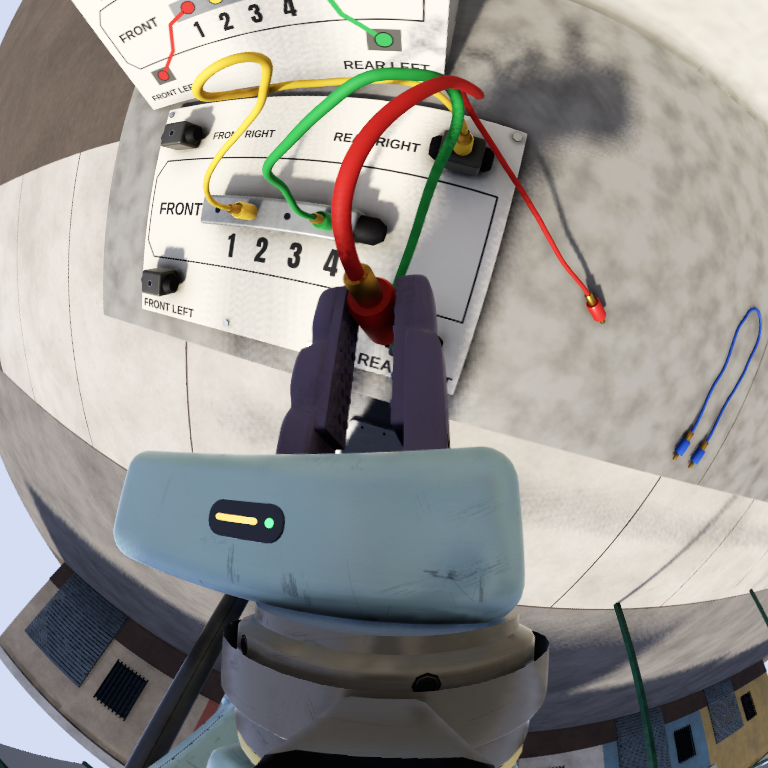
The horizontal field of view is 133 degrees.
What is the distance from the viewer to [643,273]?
0.285m

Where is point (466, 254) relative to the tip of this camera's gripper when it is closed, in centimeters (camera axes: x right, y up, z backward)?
(7.7, 9.7, -19.1)

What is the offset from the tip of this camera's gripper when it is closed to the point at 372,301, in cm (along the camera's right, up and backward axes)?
(-0.9, -0.6, 1.4)

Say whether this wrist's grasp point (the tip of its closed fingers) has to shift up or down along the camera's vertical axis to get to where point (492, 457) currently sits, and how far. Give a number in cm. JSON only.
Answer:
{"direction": "down", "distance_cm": 4.5}

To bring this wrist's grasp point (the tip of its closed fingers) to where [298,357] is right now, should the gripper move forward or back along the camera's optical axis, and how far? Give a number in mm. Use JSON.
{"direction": "back", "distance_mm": 17}

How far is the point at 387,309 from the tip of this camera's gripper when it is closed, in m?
0.014

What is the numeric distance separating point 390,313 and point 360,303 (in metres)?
0.011

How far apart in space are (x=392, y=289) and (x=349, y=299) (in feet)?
0.048

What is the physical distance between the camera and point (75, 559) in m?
3.933

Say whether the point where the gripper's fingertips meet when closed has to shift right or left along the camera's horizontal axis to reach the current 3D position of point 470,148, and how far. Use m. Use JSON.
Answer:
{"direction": "right", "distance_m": 0.068}

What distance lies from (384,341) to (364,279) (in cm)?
3.5

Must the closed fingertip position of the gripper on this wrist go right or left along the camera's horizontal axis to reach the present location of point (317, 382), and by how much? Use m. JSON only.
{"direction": "left", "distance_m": 0.023}

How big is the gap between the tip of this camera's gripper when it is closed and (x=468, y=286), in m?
0.228

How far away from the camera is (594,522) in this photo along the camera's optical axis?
55.26 inches

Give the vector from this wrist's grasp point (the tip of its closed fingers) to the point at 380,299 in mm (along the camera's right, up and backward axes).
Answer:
(-6, -5, 12)

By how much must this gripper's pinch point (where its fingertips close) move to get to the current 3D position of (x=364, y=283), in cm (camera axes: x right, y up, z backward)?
(-1.1, -0.3, 2.3)

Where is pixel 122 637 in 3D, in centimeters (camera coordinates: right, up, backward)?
(-560.7, -543.6, -395.9)

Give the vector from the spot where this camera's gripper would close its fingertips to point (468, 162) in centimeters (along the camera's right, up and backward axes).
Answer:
(7.0, 16.4, -12.6)

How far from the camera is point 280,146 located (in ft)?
0.354

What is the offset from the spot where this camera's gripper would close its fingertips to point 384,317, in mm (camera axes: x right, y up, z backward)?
(-5, -11, 10)
